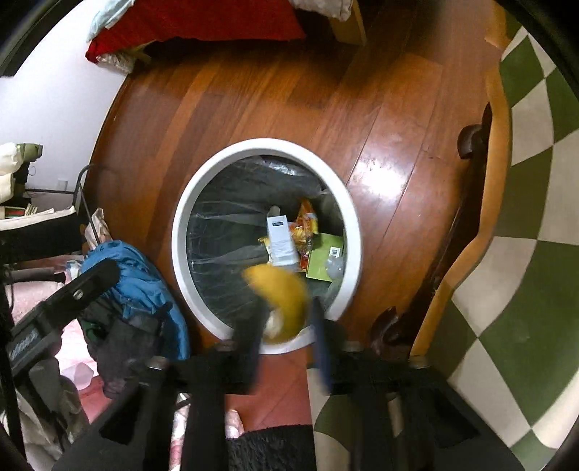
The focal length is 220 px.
- From this vantage point, how far off is the spot at pixel (123, 112)?
- 35.4 inches
- which is nearer, the spot at pixel (185, 369) or the spot at pixel (133, 118)
- The spot at pixel (185, 369)
- need distance the spot at pixel (123, 112) to the spot at pixel (133, 118)
- 9.6 inches
- How far from the camera would you say the spot at pixel (246, 173) is?
- 11.0 inches
- Can you estimate how far the spot at pixel (424, 247) is from the spot at pixel (397, 226)?
- 2.8 inches
- Can you measure the spot at pixel (246, 173) to the spot at pixel (415, 256)?
- 14.0 inches
- How much distance separates the camera from the spot at pixel (415, 256)?
- 15.9 inches
